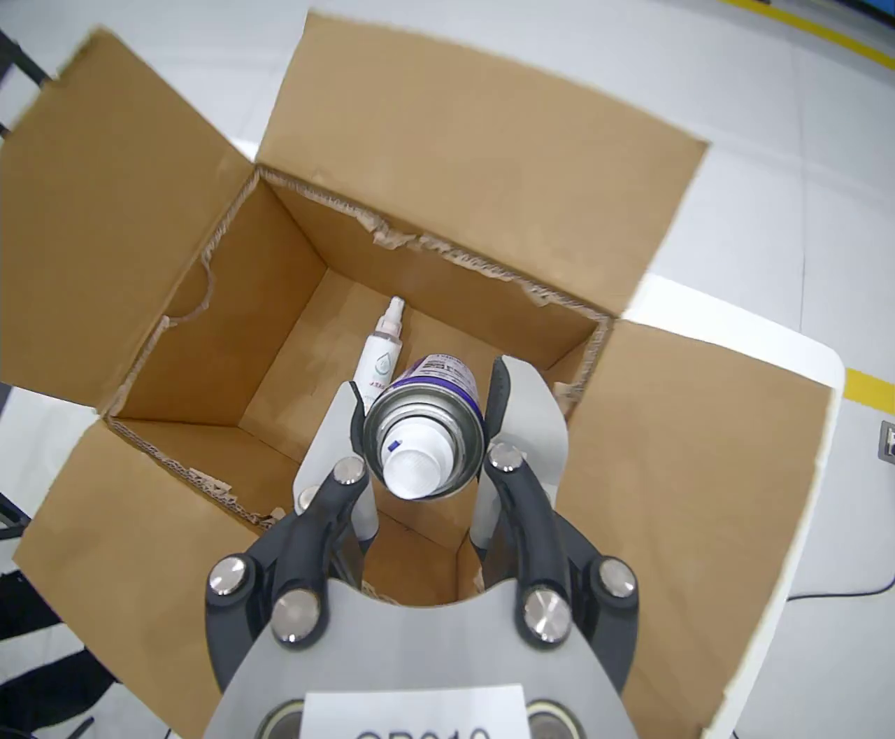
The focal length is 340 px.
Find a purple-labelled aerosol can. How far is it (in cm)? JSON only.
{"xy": [427, 433], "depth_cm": 9.8}
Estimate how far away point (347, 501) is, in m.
0.08
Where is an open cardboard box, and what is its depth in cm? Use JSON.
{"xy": [161, 329], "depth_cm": 26.1}
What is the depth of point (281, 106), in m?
0.26
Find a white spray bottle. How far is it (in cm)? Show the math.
Location: (382, 350)
Edges: (363, 349), (397, 360)
Size in the image = sqrt((397 - 363)^2 + (360 - 349)^2) = 36 px
Actual size: about 3.8 cm
Depth = focal length * actual size / size in the image = 340 * 3.8 / 36 = 35.9 cm
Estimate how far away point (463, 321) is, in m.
0.36
